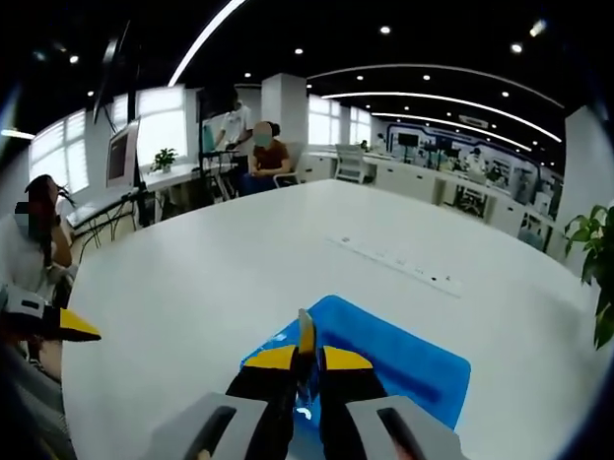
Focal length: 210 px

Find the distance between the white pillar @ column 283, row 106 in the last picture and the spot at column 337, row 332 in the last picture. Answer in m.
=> about 4.18 meters
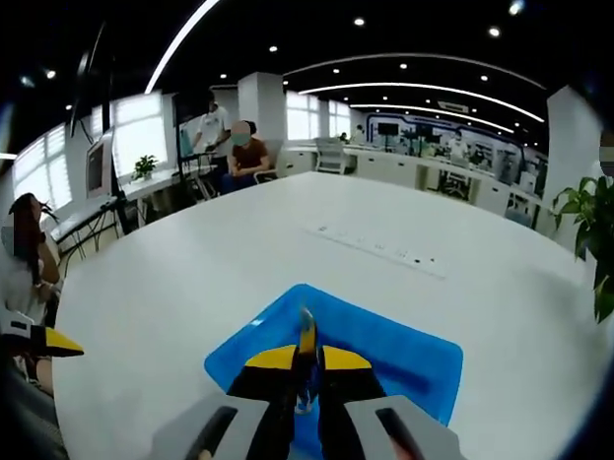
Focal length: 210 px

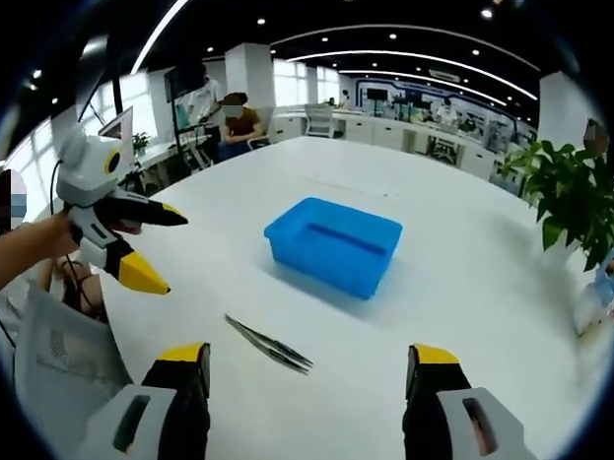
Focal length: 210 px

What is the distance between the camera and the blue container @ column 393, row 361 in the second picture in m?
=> about 0.15 meters
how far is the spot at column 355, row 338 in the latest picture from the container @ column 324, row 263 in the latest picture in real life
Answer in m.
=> about 0.10 meters
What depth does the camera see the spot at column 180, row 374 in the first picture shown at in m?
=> about 0.15 meters
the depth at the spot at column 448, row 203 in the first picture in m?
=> about 3.34 meters
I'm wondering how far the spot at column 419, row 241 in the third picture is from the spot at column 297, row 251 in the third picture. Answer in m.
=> about 0.22 meters
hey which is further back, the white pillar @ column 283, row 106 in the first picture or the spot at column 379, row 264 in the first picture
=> the white pillar @ column 283, row 106 in the first picture
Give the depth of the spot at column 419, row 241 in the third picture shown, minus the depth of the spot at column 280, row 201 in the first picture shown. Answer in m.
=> -0.36 meters
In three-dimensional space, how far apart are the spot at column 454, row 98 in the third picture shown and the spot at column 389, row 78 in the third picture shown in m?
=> about 1.86 meters
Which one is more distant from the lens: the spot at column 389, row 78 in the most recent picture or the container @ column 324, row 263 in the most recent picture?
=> the spot at column 389, row 78 in the most recent picture
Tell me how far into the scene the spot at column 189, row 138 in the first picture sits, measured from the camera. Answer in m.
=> about 3.58 meters
